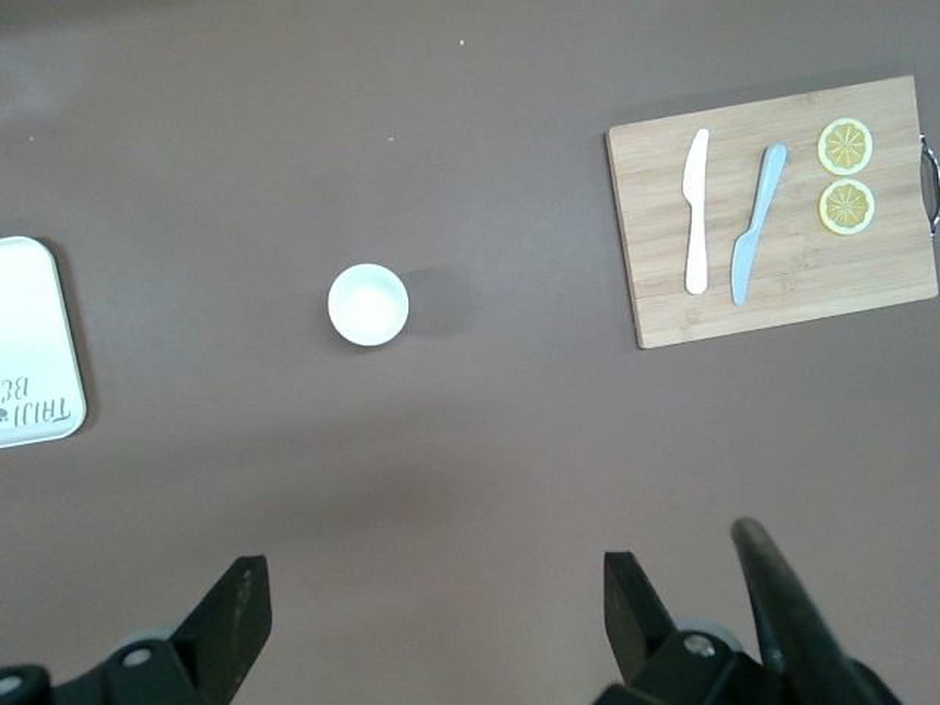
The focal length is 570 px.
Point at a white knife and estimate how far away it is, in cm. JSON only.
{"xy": [693, 179], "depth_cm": 59.4}
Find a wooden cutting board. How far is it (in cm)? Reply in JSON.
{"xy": [814, 272], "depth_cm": 60.5}
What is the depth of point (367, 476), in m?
0.63
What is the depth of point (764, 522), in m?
0.63
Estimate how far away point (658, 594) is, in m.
0.64
